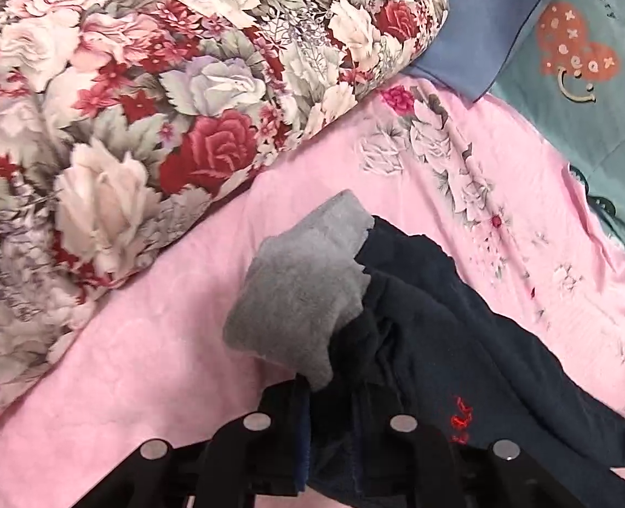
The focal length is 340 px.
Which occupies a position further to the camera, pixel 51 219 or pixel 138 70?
pixel 138 70

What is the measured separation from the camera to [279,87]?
0.734 ft

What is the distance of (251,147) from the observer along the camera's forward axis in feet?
0.747

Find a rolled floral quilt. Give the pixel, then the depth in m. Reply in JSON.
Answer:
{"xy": [80, 115], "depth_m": 0.133}

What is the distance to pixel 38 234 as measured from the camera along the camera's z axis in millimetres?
117

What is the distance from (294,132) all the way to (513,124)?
406mm

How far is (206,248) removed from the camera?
0.775 ft

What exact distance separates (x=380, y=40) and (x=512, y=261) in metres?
0.279

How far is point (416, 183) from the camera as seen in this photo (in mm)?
336

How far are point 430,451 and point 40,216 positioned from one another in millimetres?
173

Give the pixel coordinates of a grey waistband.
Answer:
(300, 291)

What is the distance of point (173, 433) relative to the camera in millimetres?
166

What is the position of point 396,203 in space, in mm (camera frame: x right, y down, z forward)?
(80, -49, 314)

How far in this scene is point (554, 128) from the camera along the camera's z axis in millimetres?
455

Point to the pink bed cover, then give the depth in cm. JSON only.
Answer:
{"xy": [150, 361], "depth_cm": 18.4}

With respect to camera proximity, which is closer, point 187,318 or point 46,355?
point 46,355

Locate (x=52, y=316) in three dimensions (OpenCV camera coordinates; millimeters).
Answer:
(-144, 32, 143)

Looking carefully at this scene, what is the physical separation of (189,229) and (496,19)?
50.5cm

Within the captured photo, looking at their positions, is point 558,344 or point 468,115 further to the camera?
point 468,115

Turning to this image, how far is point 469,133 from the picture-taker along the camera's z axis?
0.417 metres
